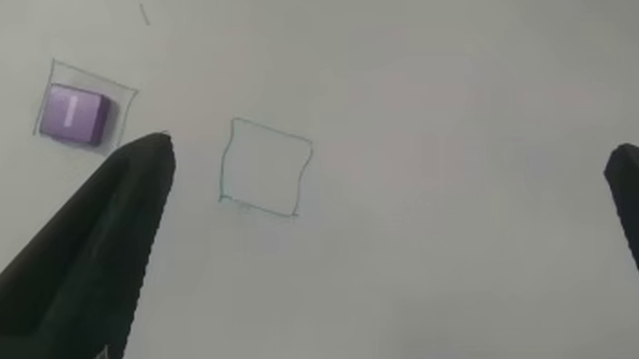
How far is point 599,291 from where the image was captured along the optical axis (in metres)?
0.352

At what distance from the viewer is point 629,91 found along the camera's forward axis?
1.180ft

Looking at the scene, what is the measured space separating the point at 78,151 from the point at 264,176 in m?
0.109

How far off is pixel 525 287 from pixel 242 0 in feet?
0.797

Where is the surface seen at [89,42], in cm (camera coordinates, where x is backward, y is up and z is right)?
(-35.2, 8.1, -13.5)

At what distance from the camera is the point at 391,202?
13.86 inches

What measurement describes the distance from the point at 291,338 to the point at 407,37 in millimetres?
193

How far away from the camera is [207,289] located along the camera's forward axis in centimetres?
34.7

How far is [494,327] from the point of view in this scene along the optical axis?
1.145 feet

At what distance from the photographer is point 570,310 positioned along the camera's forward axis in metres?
0.351

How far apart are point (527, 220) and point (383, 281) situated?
9.5 centimetres

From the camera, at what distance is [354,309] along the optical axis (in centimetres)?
34.8

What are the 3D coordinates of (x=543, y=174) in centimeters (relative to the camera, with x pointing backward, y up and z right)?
(-35.5, 0.3, 13.8)

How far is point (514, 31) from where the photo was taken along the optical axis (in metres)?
0.360

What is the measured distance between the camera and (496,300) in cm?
35.0

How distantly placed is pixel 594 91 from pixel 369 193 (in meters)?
0.155

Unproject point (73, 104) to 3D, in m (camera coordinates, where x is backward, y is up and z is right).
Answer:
(-0.335, 0.042, -0.137)

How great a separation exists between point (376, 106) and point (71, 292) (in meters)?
0.286
